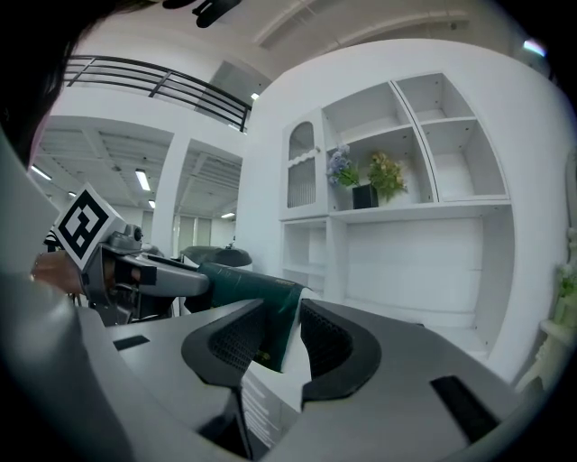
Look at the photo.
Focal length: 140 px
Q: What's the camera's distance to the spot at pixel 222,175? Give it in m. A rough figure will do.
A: 2.42
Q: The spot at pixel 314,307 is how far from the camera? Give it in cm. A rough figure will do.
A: 9
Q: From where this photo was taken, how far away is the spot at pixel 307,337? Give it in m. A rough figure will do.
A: 0.09
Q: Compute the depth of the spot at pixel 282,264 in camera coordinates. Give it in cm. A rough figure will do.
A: 72
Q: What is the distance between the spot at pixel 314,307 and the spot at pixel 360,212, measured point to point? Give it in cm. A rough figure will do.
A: 47
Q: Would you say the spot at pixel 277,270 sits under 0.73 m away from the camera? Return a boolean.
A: false
